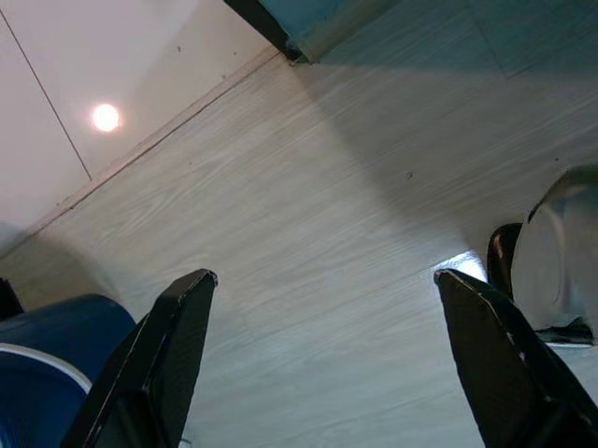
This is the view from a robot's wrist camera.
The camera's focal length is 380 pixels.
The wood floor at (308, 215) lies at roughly 65.1 centimeters from the camera.
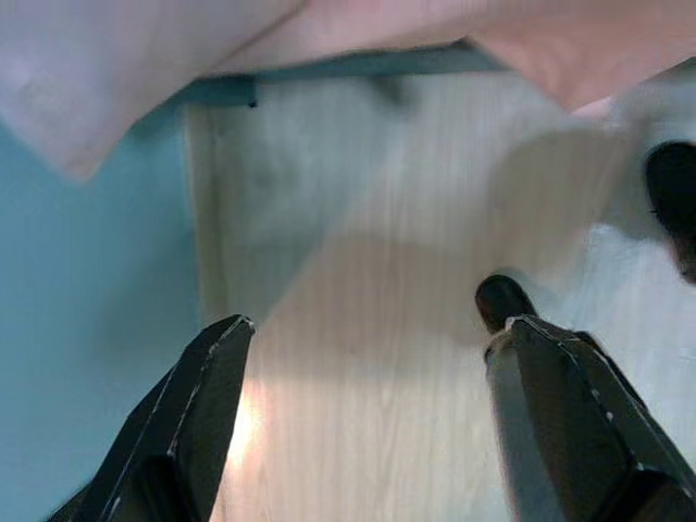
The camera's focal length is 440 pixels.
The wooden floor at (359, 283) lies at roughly 67.6 centimeters from the camera.
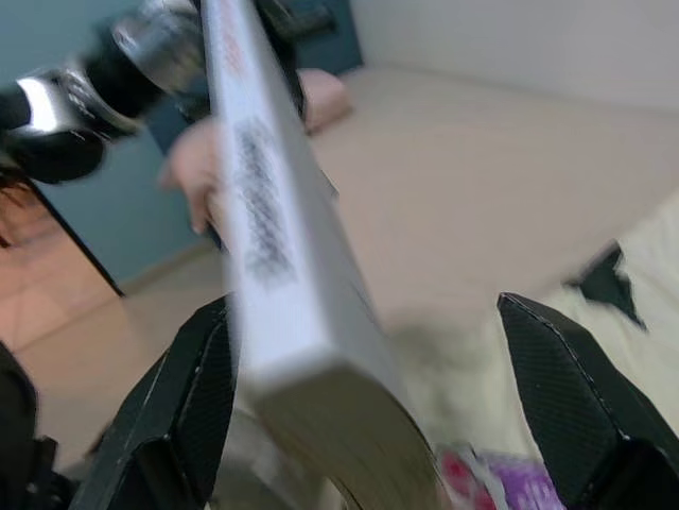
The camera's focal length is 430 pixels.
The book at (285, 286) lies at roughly 8.0 centimeters from the camera.
